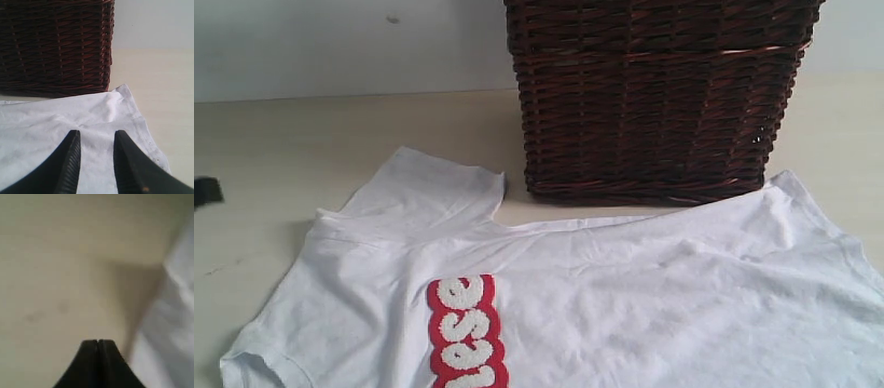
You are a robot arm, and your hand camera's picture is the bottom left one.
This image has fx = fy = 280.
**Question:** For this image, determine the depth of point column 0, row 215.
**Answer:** 25 cm

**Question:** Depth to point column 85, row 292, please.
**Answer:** 25 cm

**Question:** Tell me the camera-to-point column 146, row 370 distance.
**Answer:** 24 cm

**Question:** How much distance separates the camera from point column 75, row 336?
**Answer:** 24 cm

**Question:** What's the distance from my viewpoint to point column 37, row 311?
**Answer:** 24 cm

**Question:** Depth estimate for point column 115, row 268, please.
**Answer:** 27 cm

